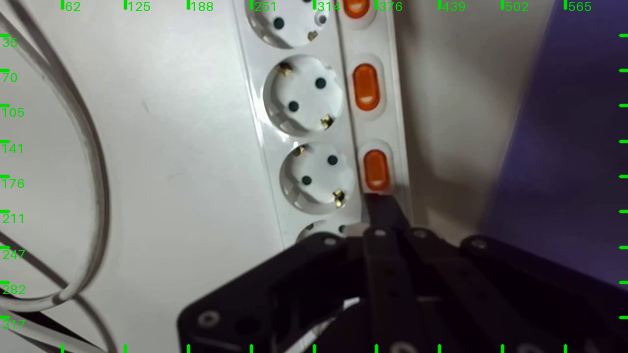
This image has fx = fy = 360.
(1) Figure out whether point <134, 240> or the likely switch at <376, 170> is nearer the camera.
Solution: the likely switch at <376, 170>
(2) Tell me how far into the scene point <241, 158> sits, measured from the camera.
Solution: 0.228m
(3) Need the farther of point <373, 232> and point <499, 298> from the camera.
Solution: point <373, 232>
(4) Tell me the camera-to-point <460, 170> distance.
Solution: 0.217m
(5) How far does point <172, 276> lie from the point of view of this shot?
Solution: 0.260m
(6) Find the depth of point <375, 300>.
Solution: 0.087m
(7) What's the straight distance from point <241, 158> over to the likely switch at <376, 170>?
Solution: 0.090m
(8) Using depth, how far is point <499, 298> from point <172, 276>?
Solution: 0.231m
